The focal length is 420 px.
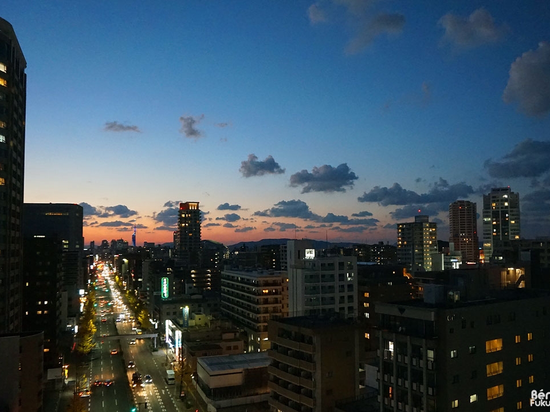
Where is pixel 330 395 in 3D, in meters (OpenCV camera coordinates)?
(5.68, 19.33, 42.46)

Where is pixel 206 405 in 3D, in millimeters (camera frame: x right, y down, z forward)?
(-9456, 27574, 57294)

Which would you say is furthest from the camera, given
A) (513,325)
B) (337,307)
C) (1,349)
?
(337,307)

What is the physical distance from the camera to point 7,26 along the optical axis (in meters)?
57.9

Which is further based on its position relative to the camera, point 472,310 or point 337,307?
point 337,307

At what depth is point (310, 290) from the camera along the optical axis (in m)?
69.6

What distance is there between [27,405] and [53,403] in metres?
20.7

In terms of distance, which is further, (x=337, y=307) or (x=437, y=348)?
(x=337, y=307)

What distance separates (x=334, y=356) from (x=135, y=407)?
90.5 feet

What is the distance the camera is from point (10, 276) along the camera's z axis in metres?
56.8

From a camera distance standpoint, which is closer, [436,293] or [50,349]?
[436,293]

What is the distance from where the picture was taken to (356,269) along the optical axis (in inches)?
2880

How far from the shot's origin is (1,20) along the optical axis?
186 feet

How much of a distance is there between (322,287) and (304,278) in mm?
3466

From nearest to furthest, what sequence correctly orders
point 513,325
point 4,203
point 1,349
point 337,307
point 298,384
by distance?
point 1,349
point 513,325
point 298,384
point 4,203
point 337,307

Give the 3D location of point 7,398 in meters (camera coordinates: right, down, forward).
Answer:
(-19.05, 13.75, 29.31)

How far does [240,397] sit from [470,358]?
3202 centimetres

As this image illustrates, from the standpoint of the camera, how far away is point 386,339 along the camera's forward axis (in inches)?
1390

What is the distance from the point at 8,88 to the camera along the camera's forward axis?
56244mm

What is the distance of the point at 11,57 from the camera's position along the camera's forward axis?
2266 inches

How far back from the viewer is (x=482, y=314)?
34.2 meters

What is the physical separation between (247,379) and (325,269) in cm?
2245

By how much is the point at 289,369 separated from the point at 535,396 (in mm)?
22756
